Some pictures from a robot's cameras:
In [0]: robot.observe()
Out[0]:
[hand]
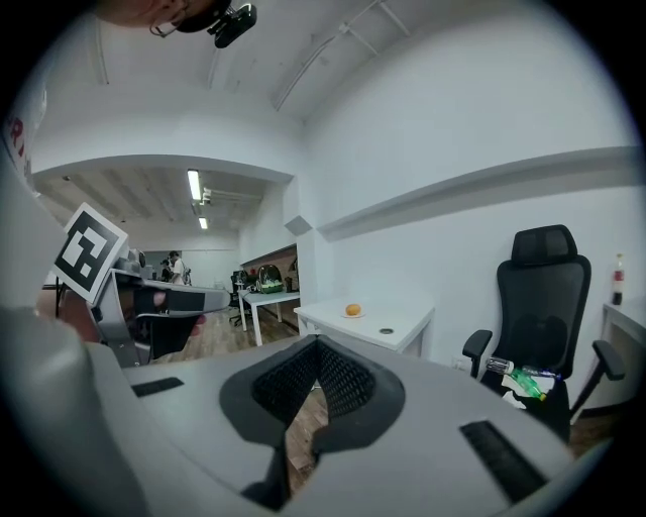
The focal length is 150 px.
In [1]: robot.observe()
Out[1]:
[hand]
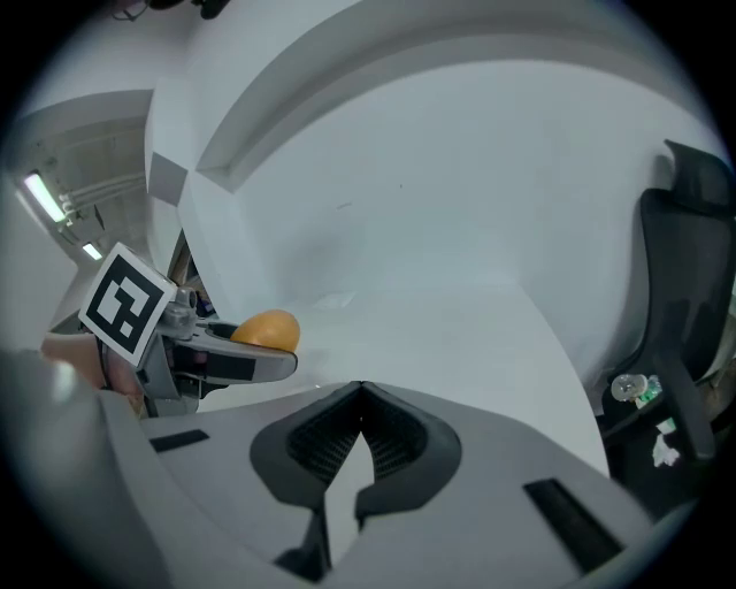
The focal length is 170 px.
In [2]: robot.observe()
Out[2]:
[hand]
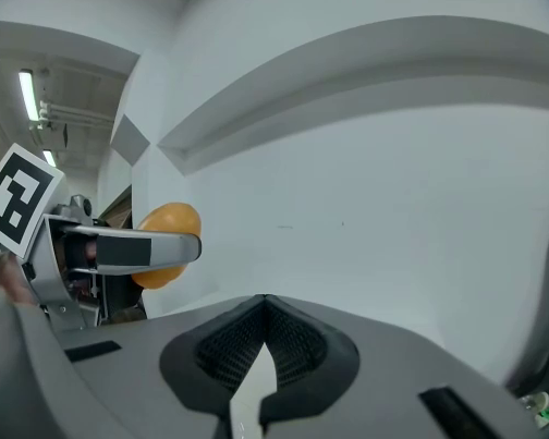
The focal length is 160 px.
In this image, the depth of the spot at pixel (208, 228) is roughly 0.70 m.
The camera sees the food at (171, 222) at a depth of 0.13 m.
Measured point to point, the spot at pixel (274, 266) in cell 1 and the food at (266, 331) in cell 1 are 0.67 m apart.
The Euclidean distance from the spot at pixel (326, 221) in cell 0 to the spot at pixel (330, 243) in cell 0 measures 0.29 m.
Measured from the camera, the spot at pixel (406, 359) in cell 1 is 0.27 m away.
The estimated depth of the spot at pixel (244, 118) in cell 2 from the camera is 0.56 m.
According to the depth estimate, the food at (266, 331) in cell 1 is 0.15 m from the camera.
